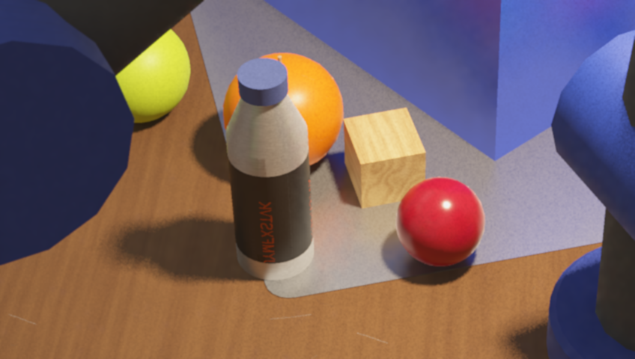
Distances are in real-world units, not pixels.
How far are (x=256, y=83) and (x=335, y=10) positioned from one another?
0.826 feet

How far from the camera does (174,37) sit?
124.0 centimetres

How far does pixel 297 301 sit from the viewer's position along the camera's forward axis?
1125 millimetres

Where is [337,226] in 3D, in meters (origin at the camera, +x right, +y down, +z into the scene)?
(0.013, 0.031, 1.173)

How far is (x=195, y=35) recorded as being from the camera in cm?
133.6

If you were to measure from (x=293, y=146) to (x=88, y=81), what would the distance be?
1.477ft

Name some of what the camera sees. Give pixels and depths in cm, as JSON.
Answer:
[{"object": "block", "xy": [383, 156], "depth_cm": 116.4}]

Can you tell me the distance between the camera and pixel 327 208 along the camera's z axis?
1.187 meters

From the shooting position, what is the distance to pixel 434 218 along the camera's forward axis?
3.623ft

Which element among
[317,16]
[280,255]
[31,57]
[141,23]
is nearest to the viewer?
[31,57]

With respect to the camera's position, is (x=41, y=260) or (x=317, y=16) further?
(x=317, y=16)

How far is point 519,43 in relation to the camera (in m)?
1.163

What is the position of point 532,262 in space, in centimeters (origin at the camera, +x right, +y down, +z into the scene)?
(13.8, 5.4, 114.3)

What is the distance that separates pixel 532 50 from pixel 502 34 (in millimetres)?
41

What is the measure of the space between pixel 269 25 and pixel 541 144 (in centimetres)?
24.0

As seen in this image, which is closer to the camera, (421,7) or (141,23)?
(141,23)

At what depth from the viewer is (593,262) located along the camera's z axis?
109.2cm

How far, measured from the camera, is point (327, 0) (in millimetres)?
1291
